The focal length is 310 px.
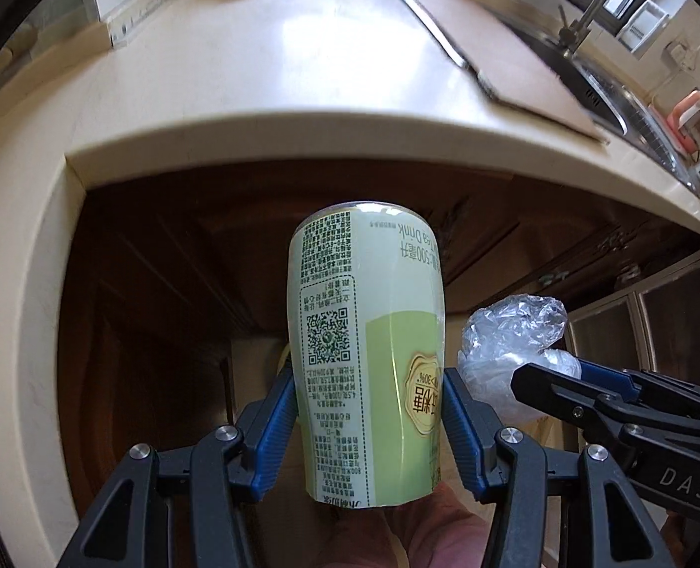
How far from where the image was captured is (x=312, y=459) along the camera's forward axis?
8.6cm

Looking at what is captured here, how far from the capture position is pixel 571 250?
436 millimetres

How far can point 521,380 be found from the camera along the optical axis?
11.5cm

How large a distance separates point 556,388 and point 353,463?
87 mm

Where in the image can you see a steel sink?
[601,90]

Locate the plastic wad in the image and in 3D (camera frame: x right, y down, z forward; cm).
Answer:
(510, 344), at (7.8, 2.9, 13.3)

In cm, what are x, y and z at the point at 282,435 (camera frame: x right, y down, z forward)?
(-2.1, 4.6, 8.6)

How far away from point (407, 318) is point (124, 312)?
0.976 feet

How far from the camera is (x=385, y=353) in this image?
0.089 m

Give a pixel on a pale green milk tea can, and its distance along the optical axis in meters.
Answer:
(366, 344), 0.089 meters

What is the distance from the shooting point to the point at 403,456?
0.081 metres

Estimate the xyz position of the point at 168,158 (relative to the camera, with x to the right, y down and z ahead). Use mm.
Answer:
(-116, -80, 159)

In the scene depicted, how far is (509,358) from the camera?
12.9 centimetres

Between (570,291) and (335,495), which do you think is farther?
(570,291)

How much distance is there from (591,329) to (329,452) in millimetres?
1088

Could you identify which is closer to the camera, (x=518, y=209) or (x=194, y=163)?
(x=194, y=163)

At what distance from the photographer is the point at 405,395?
87 mm

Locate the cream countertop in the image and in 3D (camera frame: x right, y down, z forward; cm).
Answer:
(276, 90), at (-4.5, -11.7, 15.6)

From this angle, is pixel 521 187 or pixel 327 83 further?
pixel 521 187

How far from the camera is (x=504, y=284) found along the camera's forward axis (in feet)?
1.977

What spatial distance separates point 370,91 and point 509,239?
0.306 m
